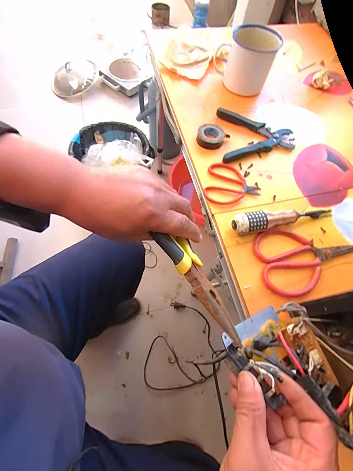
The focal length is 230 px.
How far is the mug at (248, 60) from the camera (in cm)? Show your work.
Edges: (260, 24), (229, 90)
Actual size ≈ 16.7 cm
Size in the image = √((260 − 229)² + (90 − 24)²) = 73 px
Distance = focal length × actual size ÷ size in the image = 230 × 16.7 ÷ 73 = 52.6 cm
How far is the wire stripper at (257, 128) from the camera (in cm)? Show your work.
Edges: (216, 110), (294, 147)
Actual size ≈ 17.7 cm
Size in the image = √((294 − 216)² + (147 − 110)²) = 86 px
Distance = focal length × actual size ÷ size in the image = 230 × 17.7 ÷ 86 = 47.3 cm
